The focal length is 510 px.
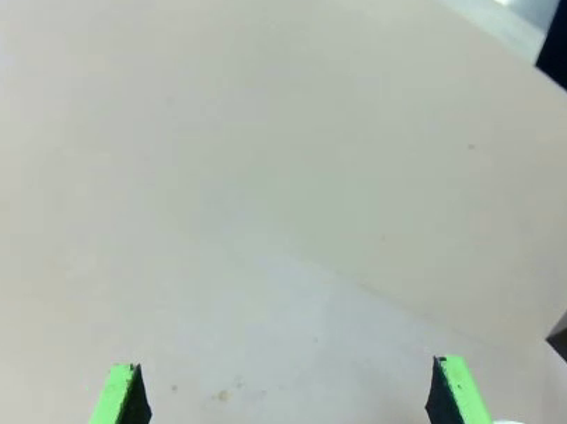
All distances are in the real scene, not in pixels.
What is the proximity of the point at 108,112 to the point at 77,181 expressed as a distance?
0.06 metres

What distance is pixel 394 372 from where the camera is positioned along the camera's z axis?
25.0cm

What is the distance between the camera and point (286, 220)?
0.29 m

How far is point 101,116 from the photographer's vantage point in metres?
0.33

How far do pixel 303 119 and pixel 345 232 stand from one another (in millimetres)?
82

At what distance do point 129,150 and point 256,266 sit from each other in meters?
0.12

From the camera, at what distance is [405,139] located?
31.0 centimetres

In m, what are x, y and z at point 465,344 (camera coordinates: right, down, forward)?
(0.097, 0.070, 0.254)

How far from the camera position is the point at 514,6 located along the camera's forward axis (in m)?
1.56

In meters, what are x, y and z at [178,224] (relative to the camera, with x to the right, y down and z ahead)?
(-0.061, 0.007, 0.293)

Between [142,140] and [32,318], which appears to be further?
[142,140]

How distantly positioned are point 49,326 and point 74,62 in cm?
20.3

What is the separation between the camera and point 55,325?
0.27m

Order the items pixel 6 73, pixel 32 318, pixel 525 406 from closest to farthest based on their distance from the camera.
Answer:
pixel 525 406
pixel 32 318
pixel 6 73

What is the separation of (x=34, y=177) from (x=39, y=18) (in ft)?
0.55

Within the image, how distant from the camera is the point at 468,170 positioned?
0.982 ft

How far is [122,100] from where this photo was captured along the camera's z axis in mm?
336

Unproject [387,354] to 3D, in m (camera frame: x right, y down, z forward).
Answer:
(0.054, 0.074, 0.254)

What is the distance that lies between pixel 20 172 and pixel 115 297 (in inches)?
4.77

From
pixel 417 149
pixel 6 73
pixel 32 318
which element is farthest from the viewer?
pixel 6 73

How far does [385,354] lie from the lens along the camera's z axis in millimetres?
254

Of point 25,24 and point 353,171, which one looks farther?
point 25,24

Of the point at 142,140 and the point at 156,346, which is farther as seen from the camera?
the point at 142,140
